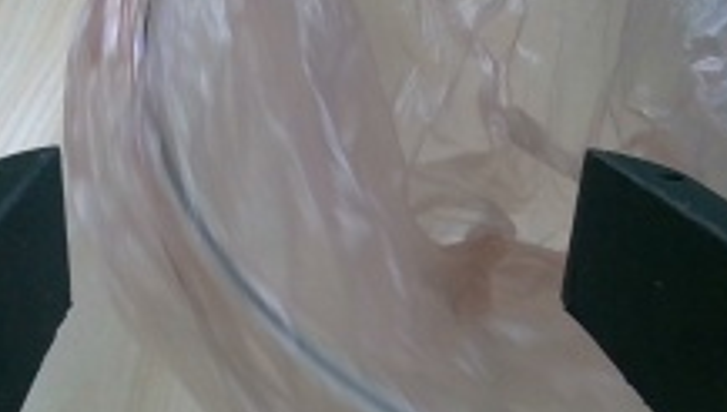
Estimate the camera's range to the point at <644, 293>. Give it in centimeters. The point at <644, 293> sits about 9.8cm away.
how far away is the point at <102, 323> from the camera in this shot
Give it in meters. The point at <102, 323> sits about 0.256m away.
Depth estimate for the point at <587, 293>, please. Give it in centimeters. Estimated at 11.3cm.
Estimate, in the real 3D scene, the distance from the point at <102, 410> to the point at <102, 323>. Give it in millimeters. About 31mm, straight-line.
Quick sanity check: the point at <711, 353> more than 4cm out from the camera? yes
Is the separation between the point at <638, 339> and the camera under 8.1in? yes
